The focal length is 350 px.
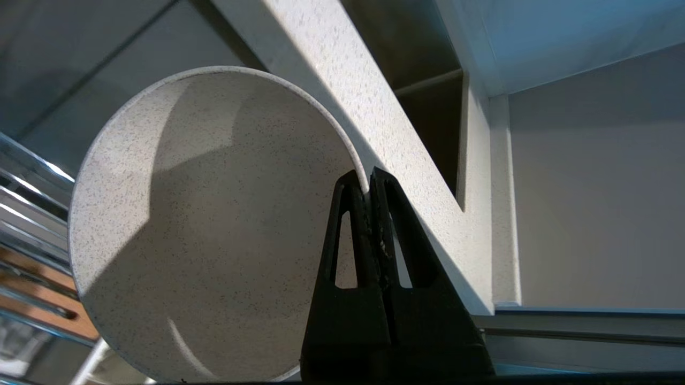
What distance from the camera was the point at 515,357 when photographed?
1.993ft

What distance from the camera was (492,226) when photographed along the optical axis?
2.270ft

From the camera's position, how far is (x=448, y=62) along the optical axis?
846 millimetres

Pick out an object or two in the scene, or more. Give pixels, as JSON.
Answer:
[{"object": "off-white bowl", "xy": [208, 224]}]
